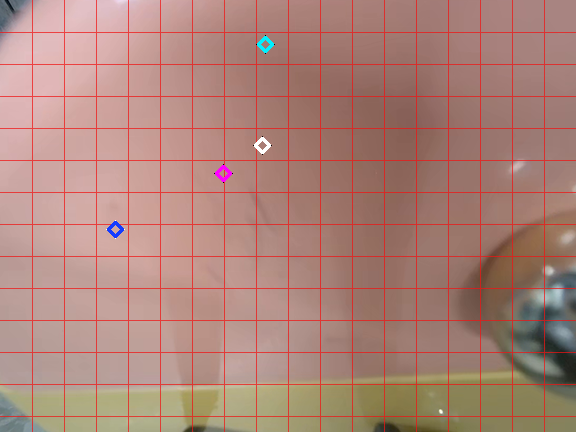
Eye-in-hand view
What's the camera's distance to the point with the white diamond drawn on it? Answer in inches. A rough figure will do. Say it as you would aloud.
two inches
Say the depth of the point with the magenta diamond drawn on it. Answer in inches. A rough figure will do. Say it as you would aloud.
two inches
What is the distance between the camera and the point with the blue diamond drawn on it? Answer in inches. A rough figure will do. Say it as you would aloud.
two inches
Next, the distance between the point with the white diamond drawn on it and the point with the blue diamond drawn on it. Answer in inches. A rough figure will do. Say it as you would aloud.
one inch
